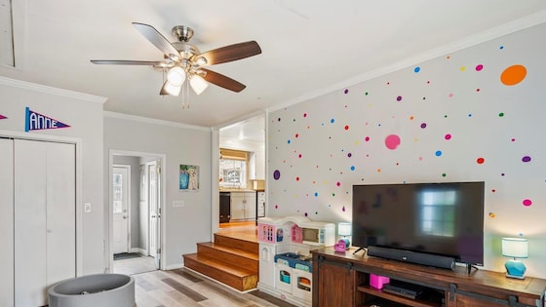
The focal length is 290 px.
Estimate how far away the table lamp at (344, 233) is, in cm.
338.9
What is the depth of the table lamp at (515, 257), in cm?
218.4
